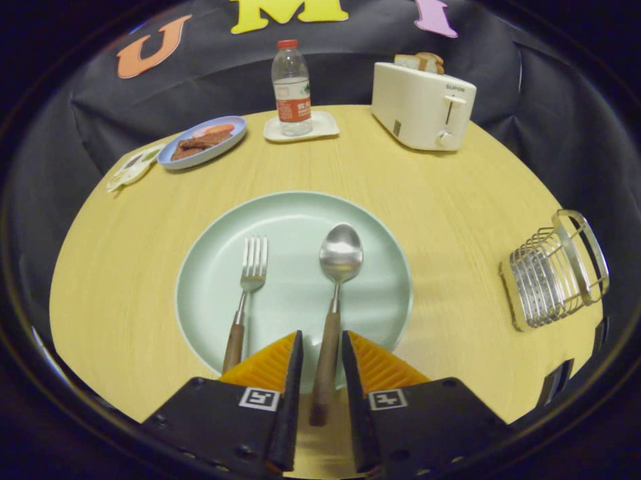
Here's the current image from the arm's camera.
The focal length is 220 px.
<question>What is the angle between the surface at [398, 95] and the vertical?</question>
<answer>Approximately 1°.</answer>
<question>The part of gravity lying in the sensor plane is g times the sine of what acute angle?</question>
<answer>Approximately 33°.</answer>
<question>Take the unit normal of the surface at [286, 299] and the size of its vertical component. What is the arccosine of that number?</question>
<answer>Approximately 0°.</answer>
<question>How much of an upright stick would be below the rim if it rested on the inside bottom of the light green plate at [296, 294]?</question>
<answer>Approximately 0.024m.</answer>
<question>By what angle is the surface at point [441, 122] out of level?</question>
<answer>Approximately 89°.</answer>
